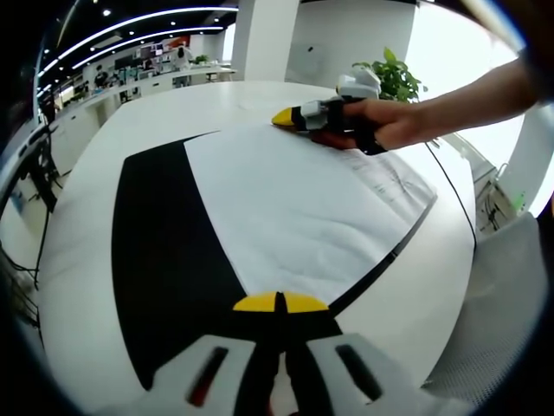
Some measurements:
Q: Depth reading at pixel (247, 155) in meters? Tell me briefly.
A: Approximately 0.240 metres.
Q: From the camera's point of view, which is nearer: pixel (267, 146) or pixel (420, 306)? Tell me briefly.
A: Pixel (420, 306) sits closer.
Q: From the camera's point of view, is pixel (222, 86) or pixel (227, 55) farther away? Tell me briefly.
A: Pixel (227, 55) is deeper.
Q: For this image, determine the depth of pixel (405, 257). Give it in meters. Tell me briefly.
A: Roughly 0.158 metres.
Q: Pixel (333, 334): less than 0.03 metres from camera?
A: no
